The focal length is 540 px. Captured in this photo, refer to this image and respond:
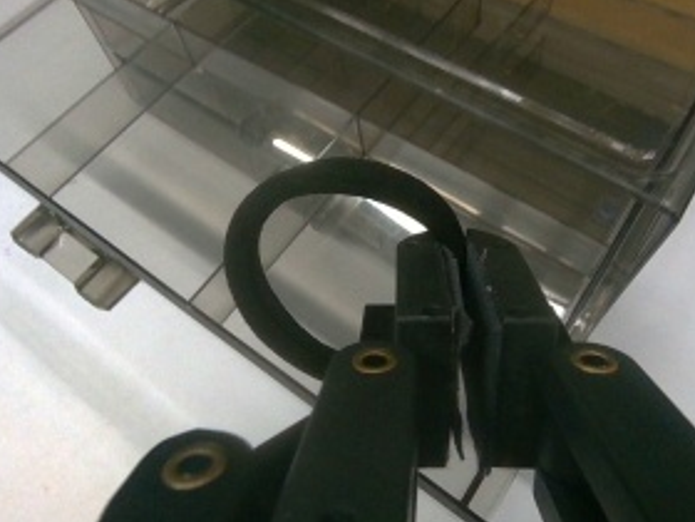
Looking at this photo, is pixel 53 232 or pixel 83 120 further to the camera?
pixel 83 120

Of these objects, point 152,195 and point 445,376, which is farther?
point 152,195

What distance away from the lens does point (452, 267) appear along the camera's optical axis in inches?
3.85

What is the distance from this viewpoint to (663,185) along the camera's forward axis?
4.07 inches

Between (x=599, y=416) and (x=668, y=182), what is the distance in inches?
2.61

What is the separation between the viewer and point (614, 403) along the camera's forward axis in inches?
2.39

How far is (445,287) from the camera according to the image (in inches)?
3.37

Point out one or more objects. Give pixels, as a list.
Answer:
- black ring (301, 269)

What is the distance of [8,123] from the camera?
28.5 centimetres

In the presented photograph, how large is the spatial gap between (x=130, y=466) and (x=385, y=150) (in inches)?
5.56

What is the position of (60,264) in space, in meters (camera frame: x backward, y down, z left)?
(-0.137, 0.001, 0.069)

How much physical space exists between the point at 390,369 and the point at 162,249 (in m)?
0.189

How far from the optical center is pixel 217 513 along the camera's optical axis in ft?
0.175

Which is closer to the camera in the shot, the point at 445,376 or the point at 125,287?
the point at 445,376

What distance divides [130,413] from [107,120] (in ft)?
0.493

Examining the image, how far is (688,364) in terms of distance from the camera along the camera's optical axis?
188mm

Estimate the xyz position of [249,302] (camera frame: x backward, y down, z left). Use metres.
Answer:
(-0.105, 0.008, 0.018)

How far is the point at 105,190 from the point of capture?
0.258m
